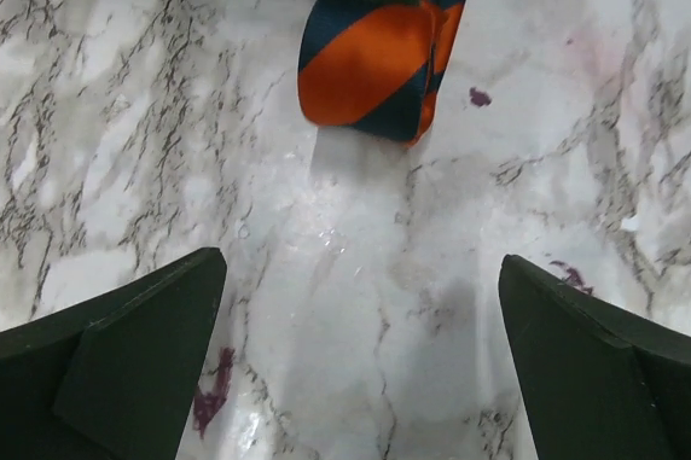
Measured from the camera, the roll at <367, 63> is 146 millimetres away.
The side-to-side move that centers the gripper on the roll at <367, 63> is 4 millimetres right.
